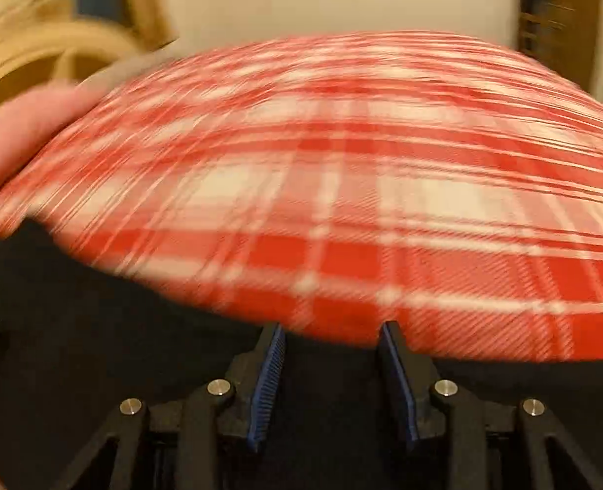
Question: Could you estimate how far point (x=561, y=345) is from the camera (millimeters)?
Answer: 93 mm

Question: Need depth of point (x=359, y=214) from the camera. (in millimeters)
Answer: 172 mm

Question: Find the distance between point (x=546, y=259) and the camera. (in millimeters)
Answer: 127 mm

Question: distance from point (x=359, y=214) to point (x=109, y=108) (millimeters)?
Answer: 801 mm

